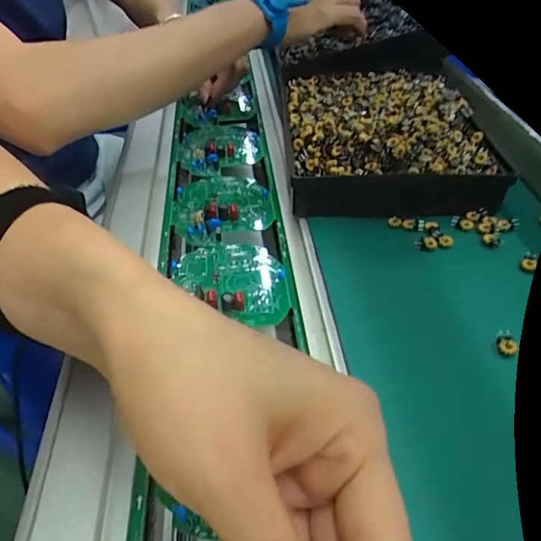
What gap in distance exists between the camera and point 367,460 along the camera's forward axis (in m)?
0.135

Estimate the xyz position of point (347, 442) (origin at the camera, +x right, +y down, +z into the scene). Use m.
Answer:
(0.023, 0.051, 0.136)

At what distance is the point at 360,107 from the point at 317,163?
0.093 m

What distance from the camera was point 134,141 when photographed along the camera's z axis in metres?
0.427

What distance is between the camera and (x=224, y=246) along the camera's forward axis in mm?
352

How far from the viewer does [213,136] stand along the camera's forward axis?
0.478 metres

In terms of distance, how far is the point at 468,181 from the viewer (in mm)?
331

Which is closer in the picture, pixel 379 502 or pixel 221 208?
pixel 379 502

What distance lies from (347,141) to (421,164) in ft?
0.185

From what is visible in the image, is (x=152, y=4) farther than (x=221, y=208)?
Yes

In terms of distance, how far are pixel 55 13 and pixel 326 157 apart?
18.13 inches

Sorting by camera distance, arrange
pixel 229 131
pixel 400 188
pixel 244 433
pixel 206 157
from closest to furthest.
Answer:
1. pixel 244 433
2. pixel 400 188
3. pixel 206 157
4. pixel 229 131

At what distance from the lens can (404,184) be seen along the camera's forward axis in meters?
0.334

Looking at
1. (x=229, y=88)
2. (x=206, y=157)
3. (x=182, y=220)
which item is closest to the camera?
(x=182, y=220)

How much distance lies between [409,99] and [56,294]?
349mm

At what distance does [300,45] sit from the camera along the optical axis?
19.95 inches

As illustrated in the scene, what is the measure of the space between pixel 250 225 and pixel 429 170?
13.9 centimetres

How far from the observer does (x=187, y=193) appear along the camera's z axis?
0.406 metres

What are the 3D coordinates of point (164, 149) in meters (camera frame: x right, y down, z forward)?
(-0.099, -0.114, 0.435)

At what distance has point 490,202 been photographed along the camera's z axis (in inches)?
13.49

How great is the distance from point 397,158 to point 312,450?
25.2cm

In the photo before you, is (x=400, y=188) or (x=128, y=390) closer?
(x=128, y=390)

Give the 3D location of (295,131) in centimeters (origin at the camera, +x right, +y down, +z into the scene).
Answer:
(2.0, -11.2, 37.7)
